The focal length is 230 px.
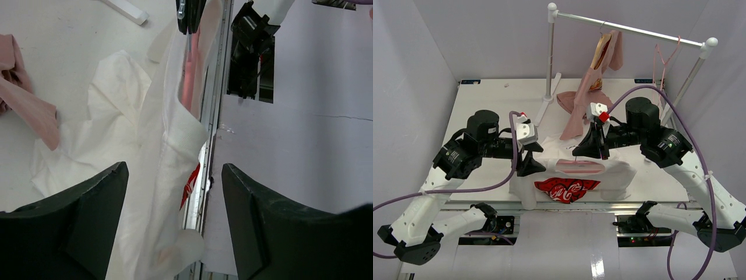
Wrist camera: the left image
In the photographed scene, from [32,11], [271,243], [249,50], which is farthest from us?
[32,11]

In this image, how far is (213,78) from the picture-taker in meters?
0.562

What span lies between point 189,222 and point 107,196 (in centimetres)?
36.7

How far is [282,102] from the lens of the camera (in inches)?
21.76

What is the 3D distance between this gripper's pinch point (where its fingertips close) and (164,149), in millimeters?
23

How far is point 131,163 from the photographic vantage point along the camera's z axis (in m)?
0.481

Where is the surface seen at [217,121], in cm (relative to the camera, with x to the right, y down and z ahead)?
(8.1, -4.7, 52.6)

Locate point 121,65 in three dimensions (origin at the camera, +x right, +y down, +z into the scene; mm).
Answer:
(-140, -175, 525)

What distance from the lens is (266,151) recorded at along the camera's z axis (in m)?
0.507

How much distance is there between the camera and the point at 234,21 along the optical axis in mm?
469

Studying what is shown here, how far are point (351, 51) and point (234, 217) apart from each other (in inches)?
28.21

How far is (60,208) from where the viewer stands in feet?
0.246

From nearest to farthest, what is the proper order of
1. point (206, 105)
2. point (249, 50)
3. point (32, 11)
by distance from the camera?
point (249, 50)
point (206, 105)
point (32, 11)

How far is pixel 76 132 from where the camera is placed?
45.0 centimetres

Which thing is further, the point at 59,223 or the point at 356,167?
the point at 356,167

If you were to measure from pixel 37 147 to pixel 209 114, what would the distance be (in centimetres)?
38.1

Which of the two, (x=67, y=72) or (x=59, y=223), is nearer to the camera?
(x=59, y=223)

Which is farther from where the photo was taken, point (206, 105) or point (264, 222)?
point (206, 105)

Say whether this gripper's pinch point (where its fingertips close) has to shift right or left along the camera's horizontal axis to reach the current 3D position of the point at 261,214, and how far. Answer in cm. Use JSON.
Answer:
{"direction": "right", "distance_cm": 3.1}

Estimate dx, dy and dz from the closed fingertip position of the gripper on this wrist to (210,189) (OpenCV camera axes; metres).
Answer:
(0.063, 0.080, 0.323)

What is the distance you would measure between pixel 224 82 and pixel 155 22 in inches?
9.92

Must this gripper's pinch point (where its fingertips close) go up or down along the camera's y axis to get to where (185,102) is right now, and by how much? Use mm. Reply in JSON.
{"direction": "up", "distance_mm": 50}

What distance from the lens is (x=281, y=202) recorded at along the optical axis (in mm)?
83

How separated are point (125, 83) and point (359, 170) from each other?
56.8 centimetres

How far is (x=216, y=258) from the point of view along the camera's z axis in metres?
0.431

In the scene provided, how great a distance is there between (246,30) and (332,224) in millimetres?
487

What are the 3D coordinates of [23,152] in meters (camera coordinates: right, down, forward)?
(-0.334, 0.021, 0.479)
